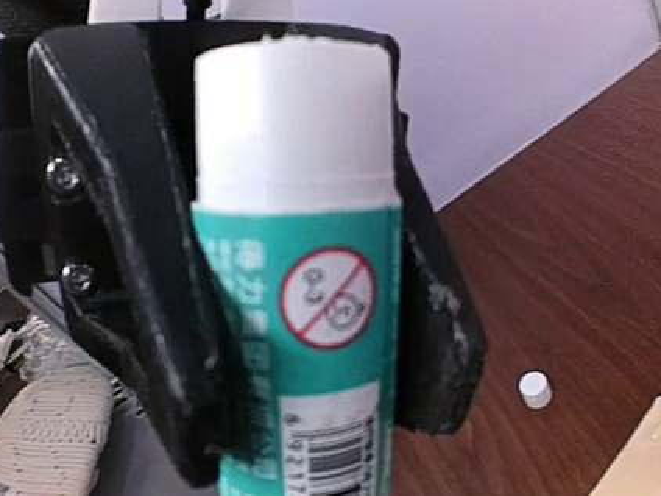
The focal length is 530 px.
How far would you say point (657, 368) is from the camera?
37.1 centimetres

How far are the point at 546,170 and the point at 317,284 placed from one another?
0.638 m

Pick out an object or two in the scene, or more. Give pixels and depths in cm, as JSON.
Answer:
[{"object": "glue stick", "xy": [304, 362], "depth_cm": 5.1}]

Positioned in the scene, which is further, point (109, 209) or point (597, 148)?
point (597, 148)

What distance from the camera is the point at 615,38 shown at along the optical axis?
27.63 inches

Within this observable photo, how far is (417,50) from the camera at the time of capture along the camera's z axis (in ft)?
2.079

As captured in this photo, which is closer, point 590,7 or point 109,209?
point 109,209

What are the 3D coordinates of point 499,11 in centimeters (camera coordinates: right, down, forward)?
(22.9, -31.5, 63.8)

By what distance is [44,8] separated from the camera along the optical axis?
14.3 cm

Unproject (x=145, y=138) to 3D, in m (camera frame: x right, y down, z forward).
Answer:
(-0.023, -0.014, 0.064)

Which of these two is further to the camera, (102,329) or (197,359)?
(102,329)

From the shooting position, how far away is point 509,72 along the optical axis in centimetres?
68.1

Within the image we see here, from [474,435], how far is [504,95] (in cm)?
47.4

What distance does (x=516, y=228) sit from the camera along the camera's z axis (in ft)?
1.903

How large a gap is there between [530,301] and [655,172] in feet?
0.708

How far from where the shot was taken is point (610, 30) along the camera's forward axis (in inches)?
27.29

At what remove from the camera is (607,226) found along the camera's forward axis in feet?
1.659

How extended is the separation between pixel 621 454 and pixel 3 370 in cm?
127.4
